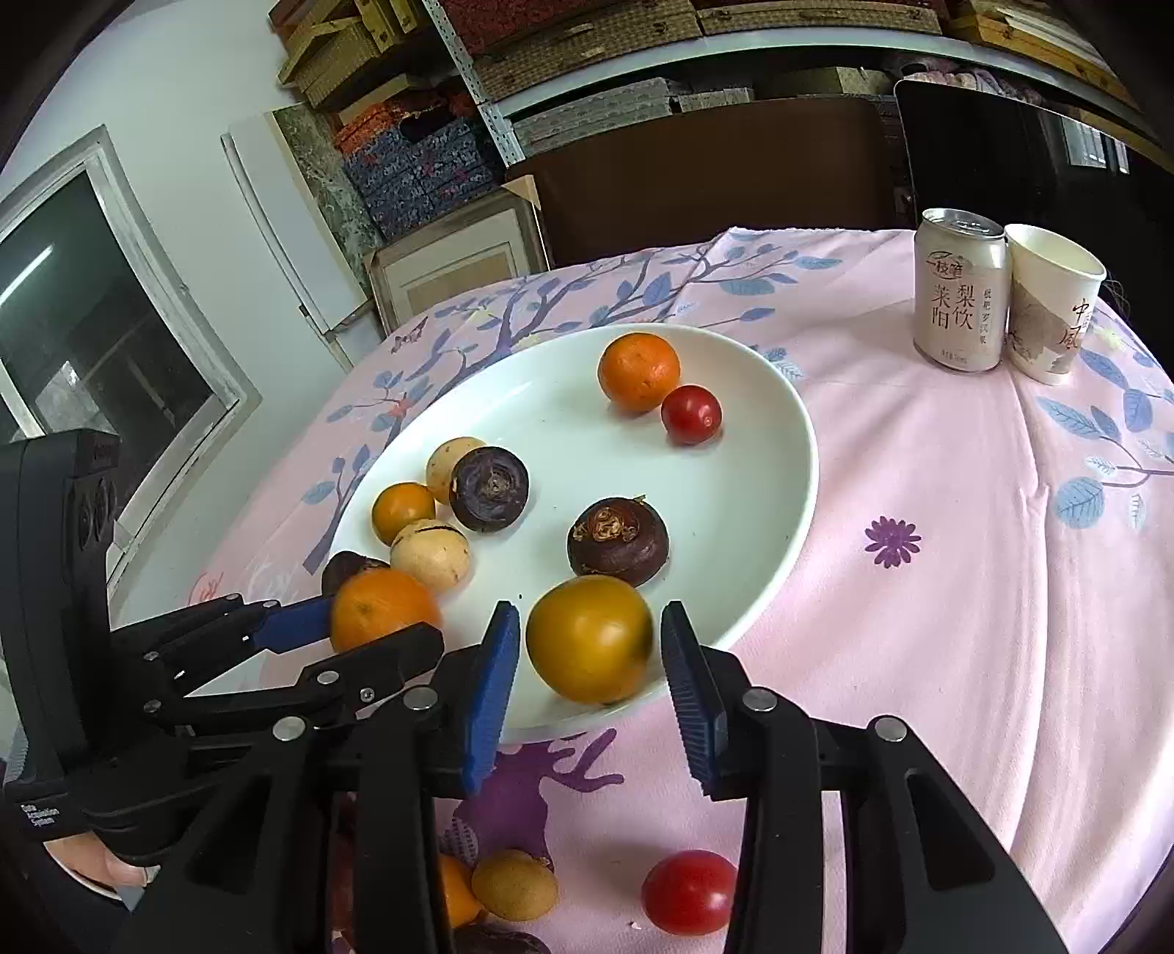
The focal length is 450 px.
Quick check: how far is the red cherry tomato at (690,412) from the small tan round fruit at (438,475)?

about 5.3 inches

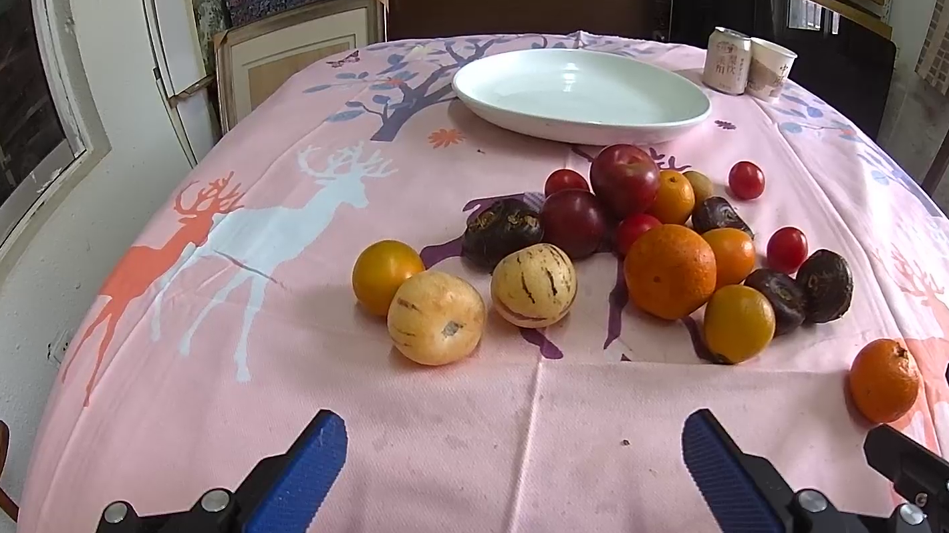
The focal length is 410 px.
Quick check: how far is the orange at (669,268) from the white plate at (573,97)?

about 11.6 inches

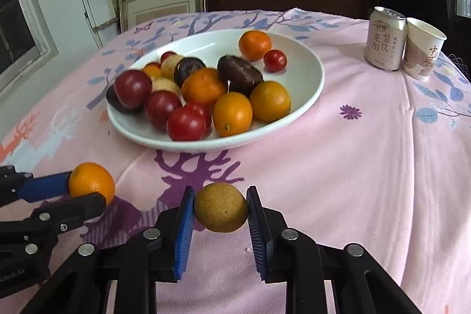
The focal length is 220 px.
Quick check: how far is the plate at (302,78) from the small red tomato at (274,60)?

about 1.7 inches

